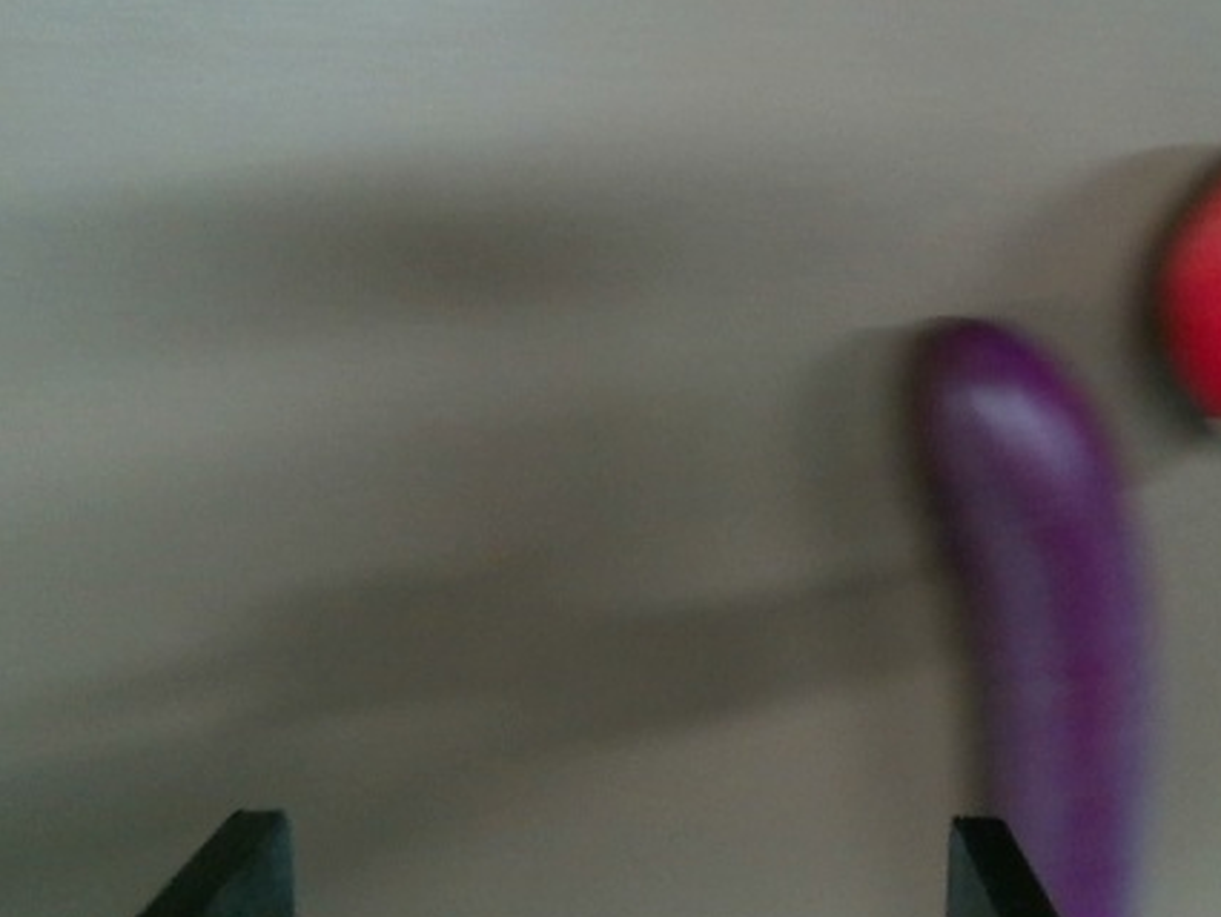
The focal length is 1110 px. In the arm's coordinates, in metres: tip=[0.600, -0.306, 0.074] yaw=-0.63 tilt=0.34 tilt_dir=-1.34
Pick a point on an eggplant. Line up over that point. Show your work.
Eggplant: pixel (1024, 485)
Spot straight below the gripper: (546, 600)
Gap right in the picture ≈ 0.096 m
Gap up in the picture ≈ 0.025 m
Picture right, in the arm's axes = (cos(yaw), sin(yaw)) = (cos(-0.63), sin(-0.63)) = (0.808, -0.589)
Picture up, in the arm's axes = (-sin(yaw), cos(yaw)) = (0.589, 0.808)
Move = gap right × picture right + gap up × picture up = 0.096 × (0.808, -0.589) + 0.025 × (0.589, 0.808) = (0.092, -0.036) m
New position = tip + move = (0.600, -0.306) + (0.092, -0.036) = (0.692, -0.342) m
Distance to move = √(0.092² + (-0.036)²) = 0.099 m
Lined up to begin with (within 0.02 m)? 0.099 ≥ 0.02, so no
